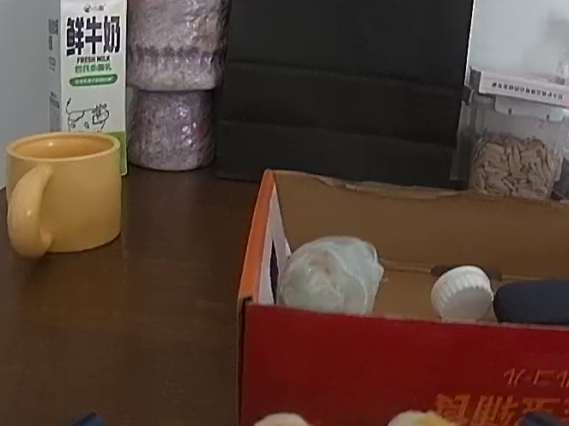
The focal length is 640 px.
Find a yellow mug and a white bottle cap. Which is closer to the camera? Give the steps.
Yellow mug: pixel (60, 177), depth ≈ 44.7 cm
White bottle cap: pixel (461, 296), depth ≈ 39.7 cm
Depths: 39.7 < 44.7
Answer: white bottle cap
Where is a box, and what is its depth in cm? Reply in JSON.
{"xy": [347, 374], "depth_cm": 27.2}
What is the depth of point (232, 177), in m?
0.698
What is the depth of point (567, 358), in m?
0.270
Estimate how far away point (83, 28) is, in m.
0.587
